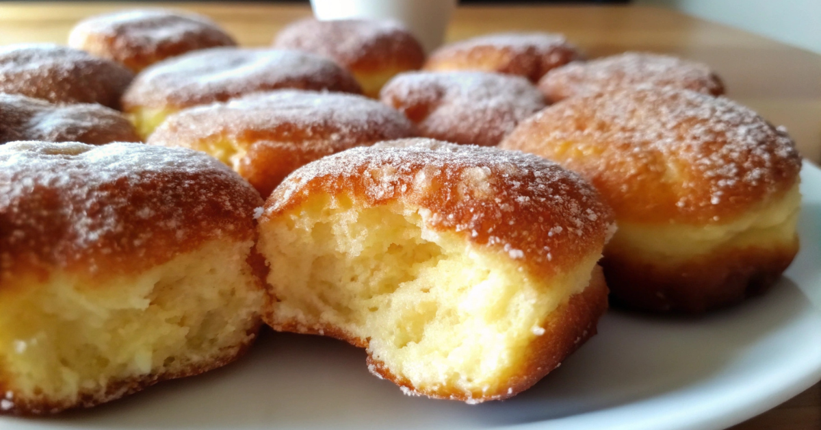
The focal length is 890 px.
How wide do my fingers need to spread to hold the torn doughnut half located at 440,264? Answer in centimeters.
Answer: Best guess: 6.5 cm.
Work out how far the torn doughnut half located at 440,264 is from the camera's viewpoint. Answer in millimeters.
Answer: I'd say 166 mm.
